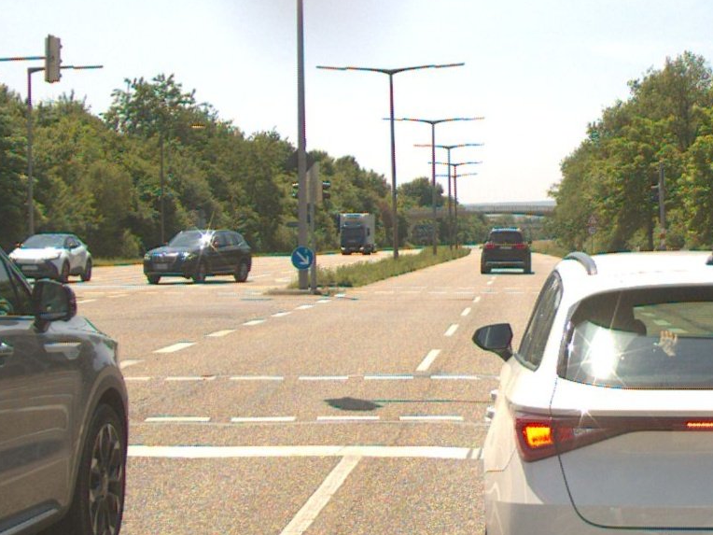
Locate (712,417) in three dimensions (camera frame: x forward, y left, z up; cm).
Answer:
(465, -112, -45)

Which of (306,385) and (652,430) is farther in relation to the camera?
(306,385)

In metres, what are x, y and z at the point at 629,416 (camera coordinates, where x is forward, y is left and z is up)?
(4.73, -0.86, -0.45)

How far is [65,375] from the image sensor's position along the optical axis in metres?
6.60

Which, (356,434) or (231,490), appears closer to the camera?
(231,490)

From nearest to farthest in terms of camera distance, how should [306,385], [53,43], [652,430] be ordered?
[652,430], [306,385], [53,43]

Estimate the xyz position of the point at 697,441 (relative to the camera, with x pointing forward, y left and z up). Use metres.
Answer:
(4.70, -1.08, -0.53)

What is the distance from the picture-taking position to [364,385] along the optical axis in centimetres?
1562

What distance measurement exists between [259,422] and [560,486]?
8.11 metres

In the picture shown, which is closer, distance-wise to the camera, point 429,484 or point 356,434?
point 429,484

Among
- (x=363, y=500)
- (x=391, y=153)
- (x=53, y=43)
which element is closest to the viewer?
(x=363, y=500)

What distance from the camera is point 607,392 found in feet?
15.5

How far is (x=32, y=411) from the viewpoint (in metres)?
6.16

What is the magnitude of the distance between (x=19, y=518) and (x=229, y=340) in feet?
54.3

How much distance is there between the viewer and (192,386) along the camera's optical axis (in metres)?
15.9

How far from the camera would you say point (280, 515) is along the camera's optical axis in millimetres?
8451

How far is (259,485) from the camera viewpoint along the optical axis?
9.28 metres

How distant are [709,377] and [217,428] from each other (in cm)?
795

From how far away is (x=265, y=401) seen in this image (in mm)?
14195

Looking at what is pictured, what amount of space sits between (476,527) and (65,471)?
7.96ft

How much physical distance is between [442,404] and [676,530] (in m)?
9.24

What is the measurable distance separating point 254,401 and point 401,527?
20.5 ft

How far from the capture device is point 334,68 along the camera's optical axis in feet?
231
